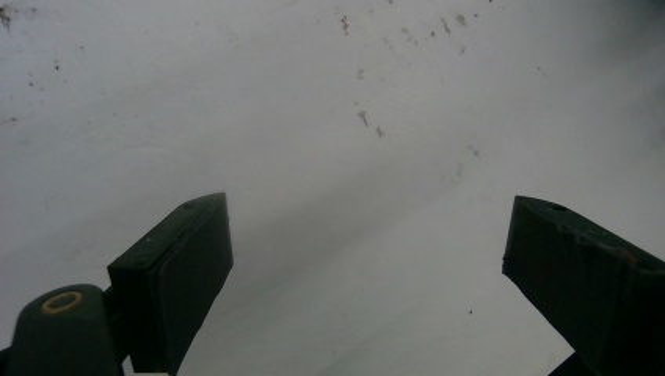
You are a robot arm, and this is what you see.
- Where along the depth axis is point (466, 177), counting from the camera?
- That's 0.169 meters.
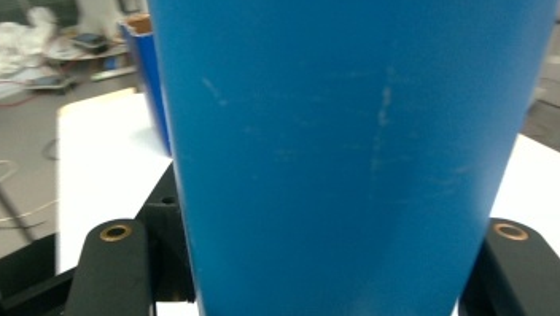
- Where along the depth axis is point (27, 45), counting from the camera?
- That's 2.244 meters.
